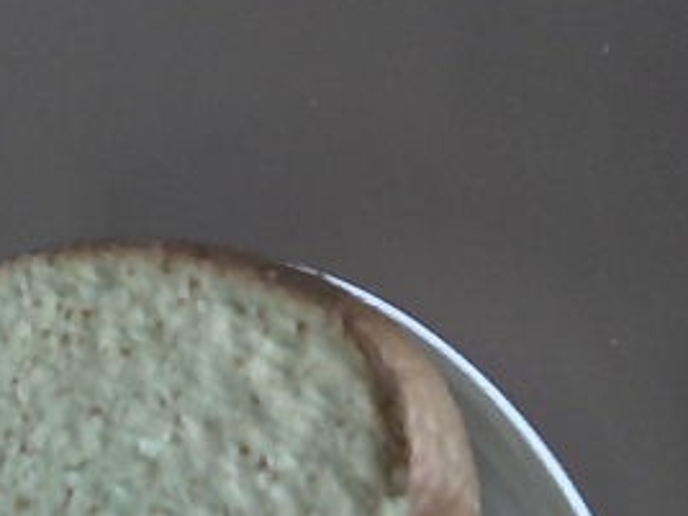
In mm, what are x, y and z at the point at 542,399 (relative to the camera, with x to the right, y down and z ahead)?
(41, 29, 251)

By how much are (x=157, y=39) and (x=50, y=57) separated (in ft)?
0.127

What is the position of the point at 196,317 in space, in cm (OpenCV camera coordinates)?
(-2.1, 0.8, 16.7)

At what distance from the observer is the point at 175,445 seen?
0.165 metres

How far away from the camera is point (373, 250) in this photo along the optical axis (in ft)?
0.894

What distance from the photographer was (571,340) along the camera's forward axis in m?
0.249

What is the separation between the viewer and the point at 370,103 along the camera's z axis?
27.5cm

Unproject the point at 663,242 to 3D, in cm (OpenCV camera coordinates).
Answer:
(6.2, -0.3, 24.1)

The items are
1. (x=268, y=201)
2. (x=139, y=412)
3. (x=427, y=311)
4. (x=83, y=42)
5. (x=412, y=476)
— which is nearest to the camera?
(x=412, y=476)

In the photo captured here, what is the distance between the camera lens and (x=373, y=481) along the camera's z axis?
150 mm

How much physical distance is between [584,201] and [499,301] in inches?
1.08

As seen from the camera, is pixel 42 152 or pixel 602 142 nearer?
pixel 602 142

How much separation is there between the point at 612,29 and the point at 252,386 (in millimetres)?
127

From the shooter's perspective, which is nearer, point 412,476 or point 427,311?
point 412,476

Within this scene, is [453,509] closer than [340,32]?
Yes

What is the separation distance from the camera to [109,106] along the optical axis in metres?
0.314

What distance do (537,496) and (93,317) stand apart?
99 mm

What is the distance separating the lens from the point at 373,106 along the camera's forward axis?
0.274 metres

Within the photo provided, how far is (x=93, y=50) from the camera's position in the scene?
1.043ft

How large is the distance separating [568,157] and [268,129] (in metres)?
0.075

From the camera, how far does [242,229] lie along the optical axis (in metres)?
0.290

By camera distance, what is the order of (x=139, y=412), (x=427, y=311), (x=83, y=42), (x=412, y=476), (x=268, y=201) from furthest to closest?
(x=83, y=42) > (x=268, y=201) > (x=427, y=311) > (x=139, y=412) > (x=412, y=476)

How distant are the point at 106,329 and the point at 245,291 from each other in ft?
0.082
